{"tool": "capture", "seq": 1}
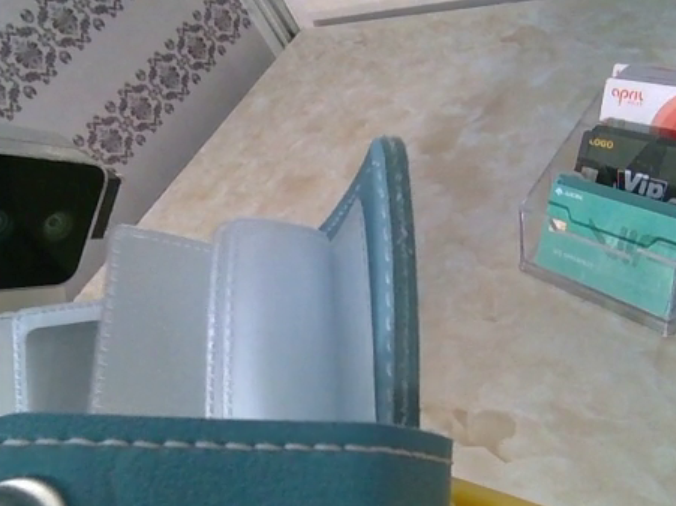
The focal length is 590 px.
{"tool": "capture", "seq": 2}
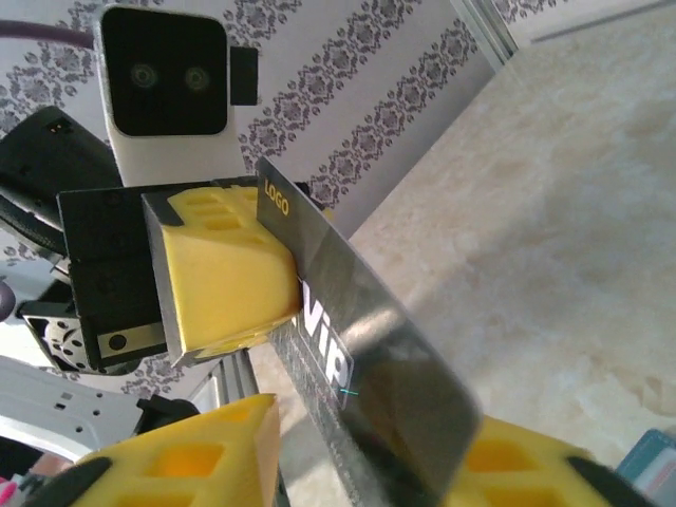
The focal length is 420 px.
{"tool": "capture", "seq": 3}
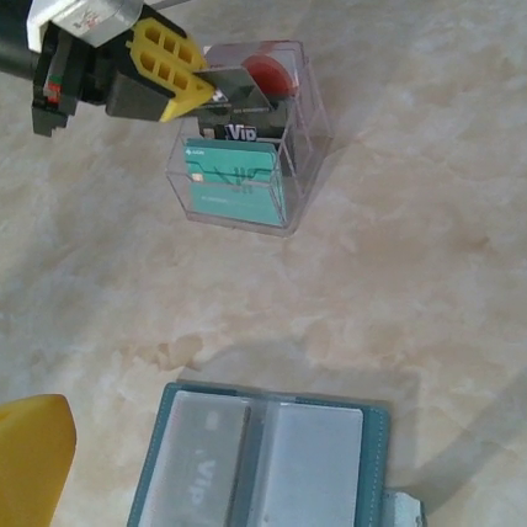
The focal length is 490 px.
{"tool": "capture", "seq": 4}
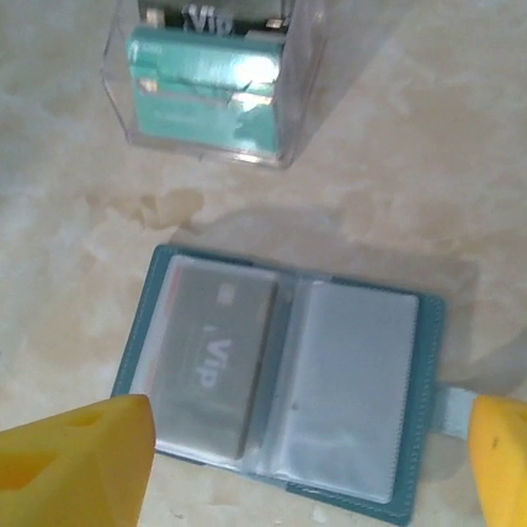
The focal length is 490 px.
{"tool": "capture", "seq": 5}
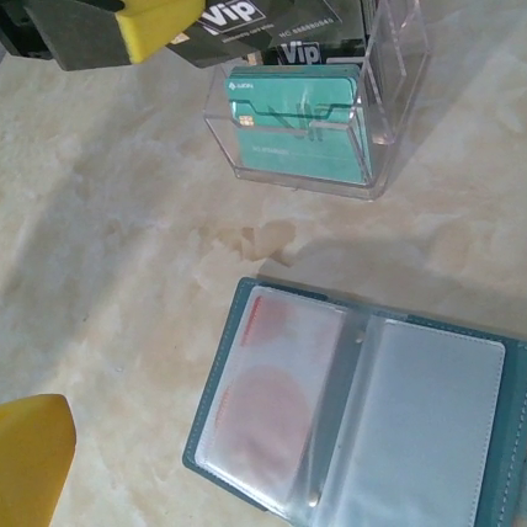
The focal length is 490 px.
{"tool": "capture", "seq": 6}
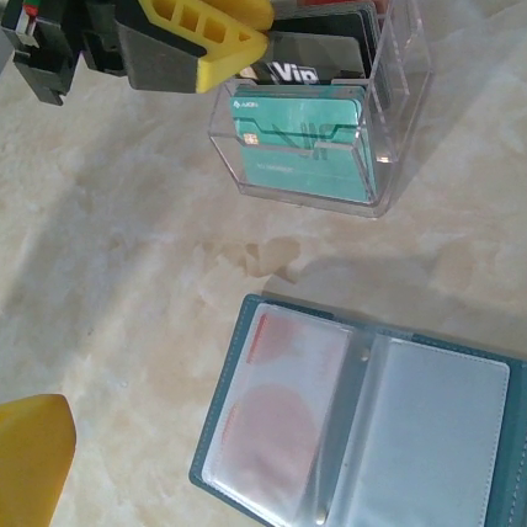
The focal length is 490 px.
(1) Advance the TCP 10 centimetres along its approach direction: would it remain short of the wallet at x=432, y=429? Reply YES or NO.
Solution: NO
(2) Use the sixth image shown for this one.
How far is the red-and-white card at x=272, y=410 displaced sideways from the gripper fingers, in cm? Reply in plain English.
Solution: My estimate is 1.8 centimetres left.
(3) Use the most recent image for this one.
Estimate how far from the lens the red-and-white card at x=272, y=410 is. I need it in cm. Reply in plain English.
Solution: 23.6 centimetres from the camera.
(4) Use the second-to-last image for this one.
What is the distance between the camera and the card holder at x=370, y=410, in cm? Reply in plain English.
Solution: The depth is 21.0 centimetres.
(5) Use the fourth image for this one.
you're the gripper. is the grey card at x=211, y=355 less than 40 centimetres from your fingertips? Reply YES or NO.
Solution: YES
